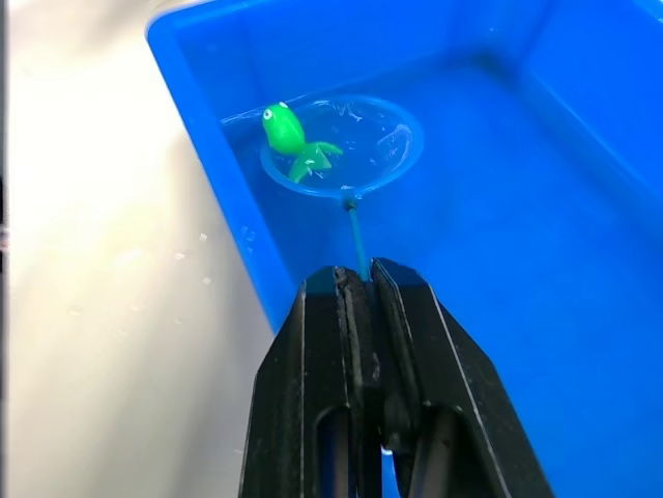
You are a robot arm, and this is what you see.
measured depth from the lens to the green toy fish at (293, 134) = 7.1 in
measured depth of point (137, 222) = 9.1 in
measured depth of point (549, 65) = 8.8 in
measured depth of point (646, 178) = 7.9 in
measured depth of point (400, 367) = 2.5 in
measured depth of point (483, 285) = 7.5 in
